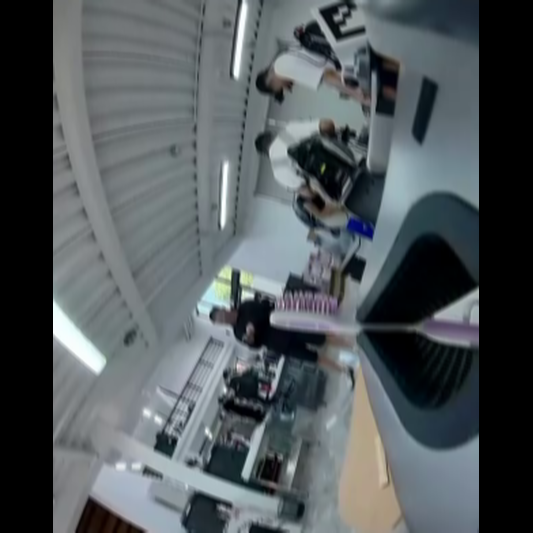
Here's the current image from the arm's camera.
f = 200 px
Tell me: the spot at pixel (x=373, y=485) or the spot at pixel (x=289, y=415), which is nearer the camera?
the spot at pixel (x=373, y=485)
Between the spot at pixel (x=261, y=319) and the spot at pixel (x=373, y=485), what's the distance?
1.66 m
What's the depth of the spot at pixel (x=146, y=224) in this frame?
2.36 m
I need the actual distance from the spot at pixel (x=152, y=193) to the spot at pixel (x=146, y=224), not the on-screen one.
0.38 m
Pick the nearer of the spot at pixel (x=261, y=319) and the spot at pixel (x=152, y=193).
the spot at pixel (x=261, y=319)
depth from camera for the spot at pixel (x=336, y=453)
1.44 m
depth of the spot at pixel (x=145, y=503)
1.41 m
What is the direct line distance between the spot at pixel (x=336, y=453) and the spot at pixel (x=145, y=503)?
3.07 m
